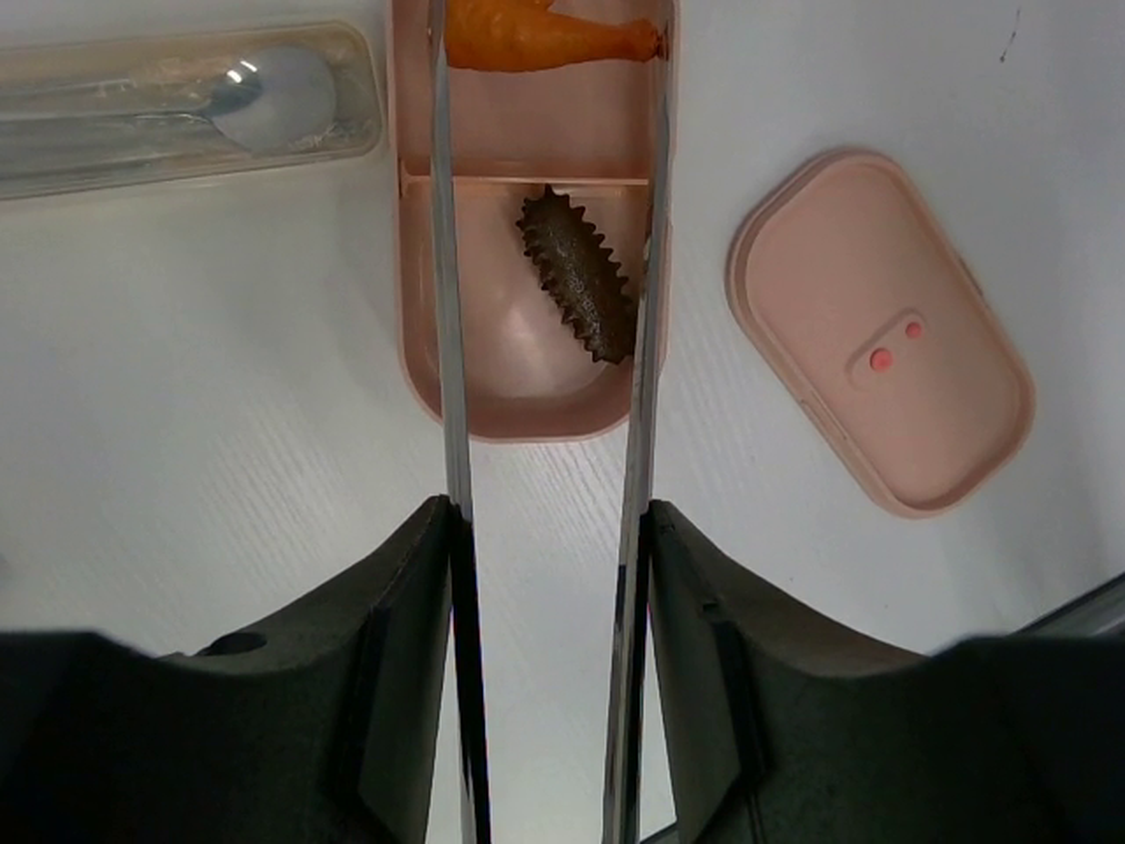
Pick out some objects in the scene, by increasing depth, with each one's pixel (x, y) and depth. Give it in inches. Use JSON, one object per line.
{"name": "clear plastic case", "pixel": [145, 109], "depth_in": 9.5}
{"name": "metal spoon", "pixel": [271, 99], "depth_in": 9.6}
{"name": "brown sea cucumber", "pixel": [584, 278], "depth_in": 10.7}

